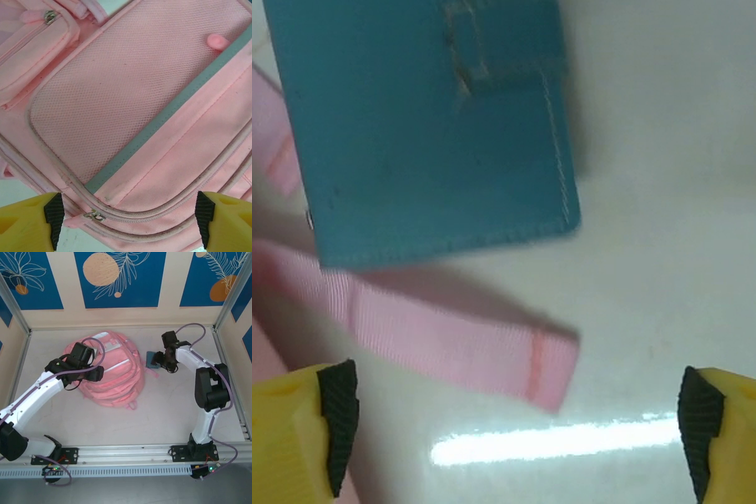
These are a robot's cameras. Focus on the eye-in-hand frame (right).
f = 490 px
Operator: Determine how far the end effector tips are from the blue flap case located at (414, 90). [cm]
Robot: 8.2 cm
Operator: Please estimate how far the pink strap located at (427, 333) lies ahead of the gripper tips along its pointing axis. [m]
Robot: 0.057 m
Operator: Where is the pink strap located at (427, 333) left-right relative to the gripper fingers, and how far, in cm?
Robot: left: 3.0 cm
